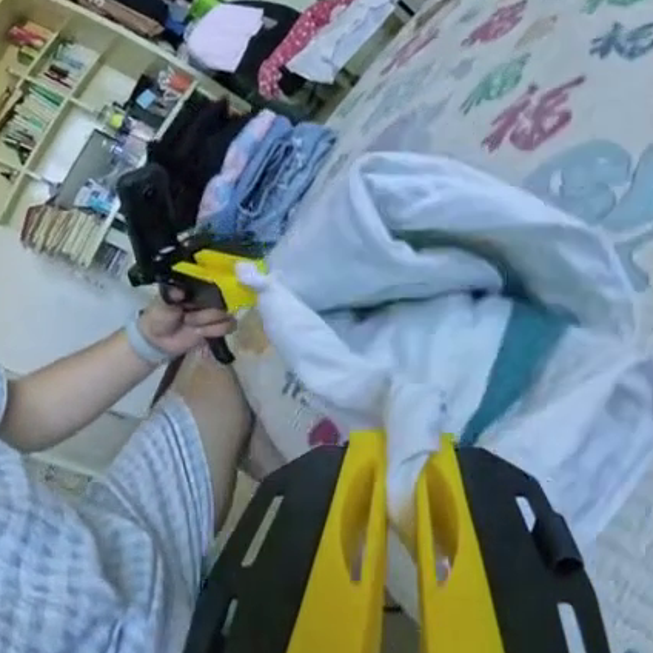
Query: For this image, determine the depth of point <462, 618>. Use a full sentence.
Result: Point <462, 618> appears at a camera distance of 5.6 cm.
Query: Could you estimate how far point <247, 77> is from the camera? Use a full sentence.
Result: Point <247, 77> is at a depth of 168.0 cm.
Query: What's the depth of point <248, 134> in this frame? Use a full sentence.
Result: The estimated depth of point <248, 134> from the camera is 73.7 cm.
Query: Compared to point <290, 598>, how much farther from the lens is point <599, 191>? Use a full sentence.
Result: Along the depth axis, point <599, 191> lies beyond point <290, 598> by 18.3 cm.
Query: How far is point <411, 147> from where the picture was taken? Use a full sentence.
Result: Along the camera's viewing axis, point <411, 147> is 51.2 cm out.
